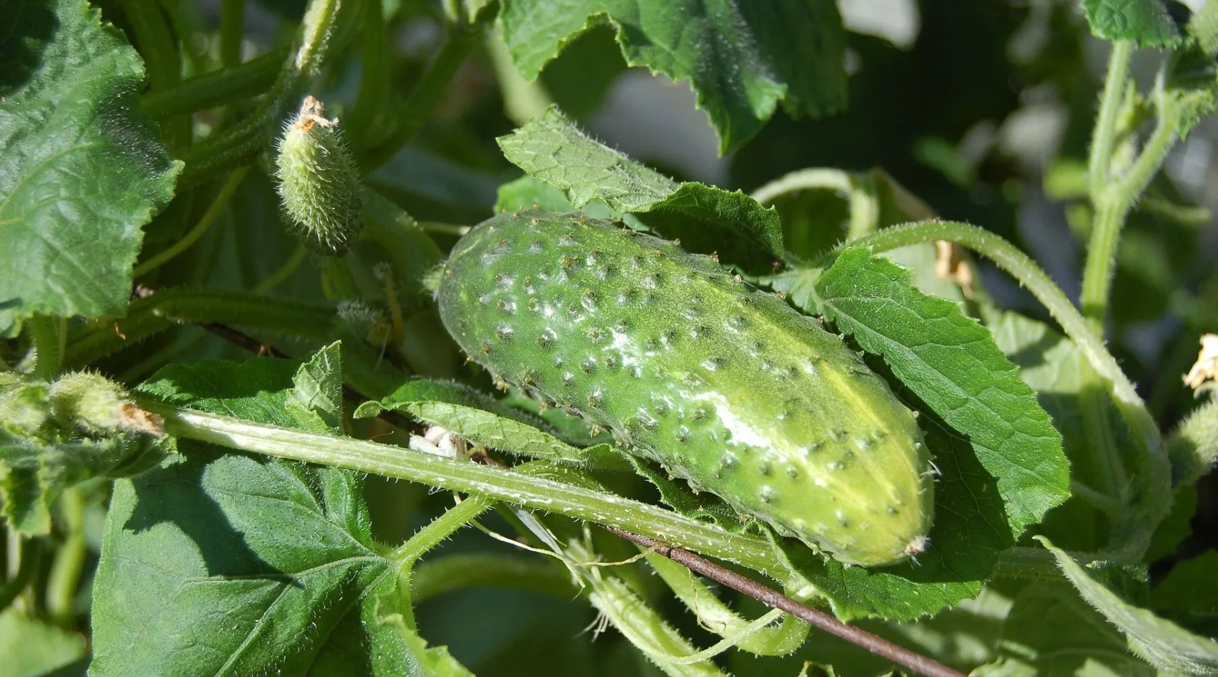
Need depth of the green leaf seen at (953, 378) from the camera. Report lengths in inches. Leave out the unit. 11.1
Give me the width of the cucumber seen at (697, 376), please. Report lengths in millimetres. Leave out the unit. 37
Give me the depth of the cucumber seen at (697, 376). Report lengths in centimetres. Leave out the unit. 27.1
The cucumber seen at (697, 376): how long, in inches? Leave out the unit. 4.0
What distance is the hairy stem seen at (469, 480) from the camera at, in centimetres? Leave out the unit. 28.3
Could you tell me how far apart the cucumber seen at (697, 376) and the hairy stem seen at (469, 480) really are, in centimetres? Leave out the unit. 4.9
